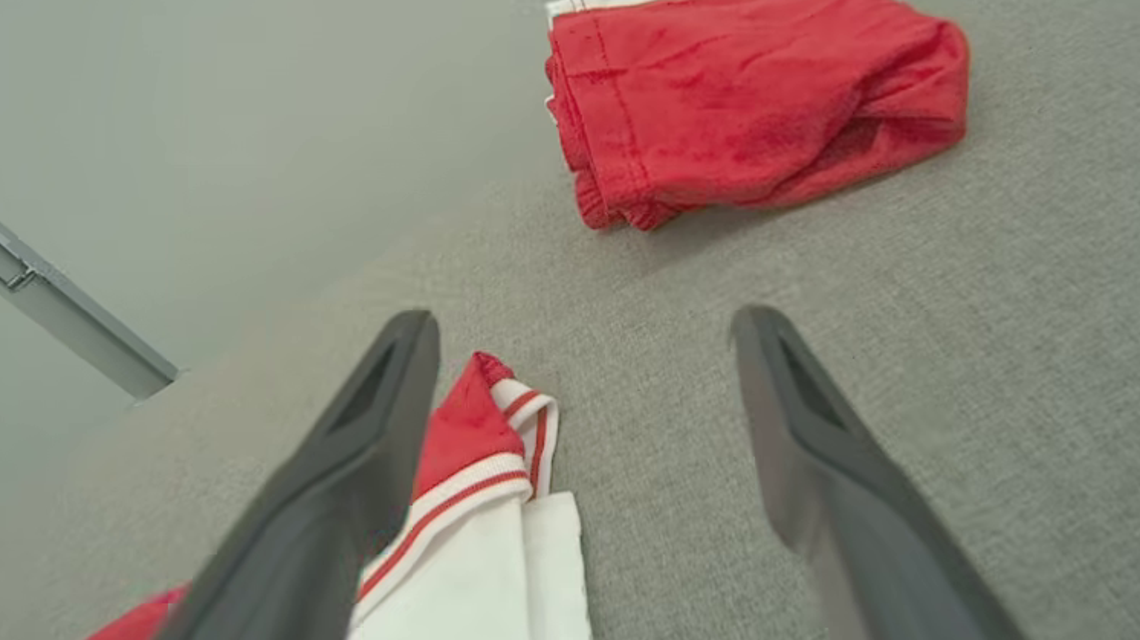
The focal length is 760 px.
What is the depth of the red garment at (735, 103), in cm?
26.3
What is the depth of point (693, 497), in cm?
21.2
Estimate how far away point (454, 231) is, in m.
0.409
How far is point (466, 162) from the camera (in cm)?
74.2
